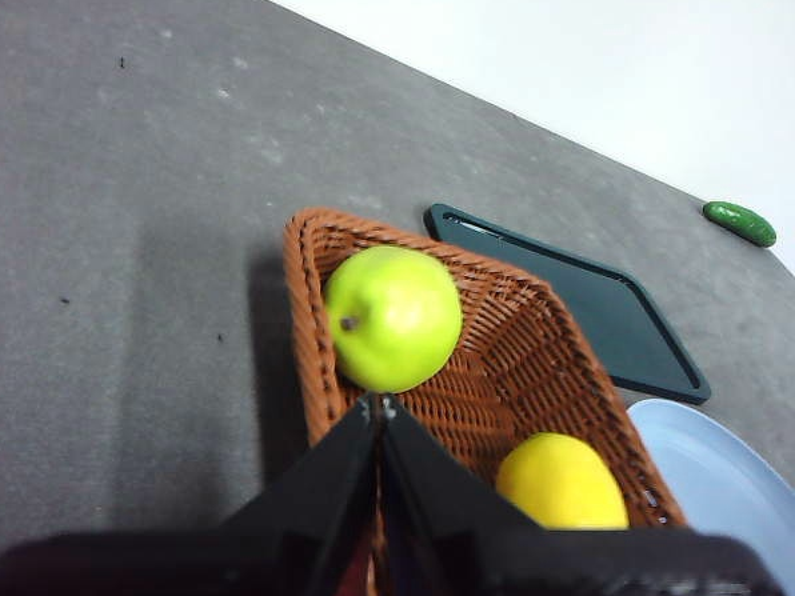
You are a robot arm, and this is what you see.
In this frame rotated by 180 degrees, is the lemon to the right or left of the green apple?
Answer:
Left
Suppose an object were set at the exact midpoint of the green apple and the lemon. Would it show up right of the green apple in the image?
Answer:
Yes
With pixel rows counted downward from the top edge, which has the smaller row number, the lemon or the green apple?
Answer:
The green apple
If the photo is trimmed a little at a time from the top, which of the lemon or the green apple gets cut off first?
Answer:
The green apple
